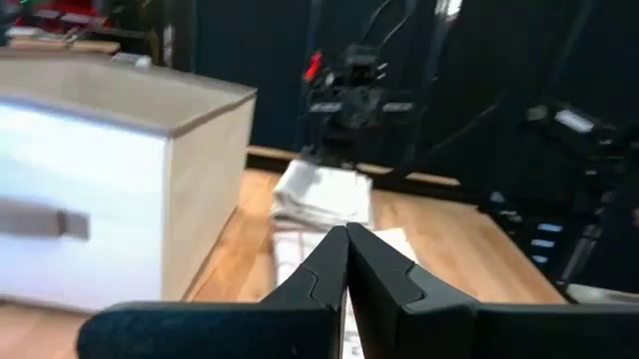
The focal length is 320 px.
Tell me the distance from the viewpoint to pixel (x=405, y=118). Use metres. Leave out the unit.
0.587
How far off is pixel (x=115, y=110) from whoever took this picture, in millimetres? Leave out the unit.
515
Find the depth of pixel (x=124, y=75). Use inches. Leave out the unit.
19.6
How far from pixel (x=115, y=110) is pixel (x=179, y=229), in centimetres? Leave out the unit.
32.8
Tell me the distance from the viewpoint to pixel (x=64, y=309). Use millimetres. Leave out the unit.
331
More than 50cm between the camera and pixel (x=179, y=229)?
No.
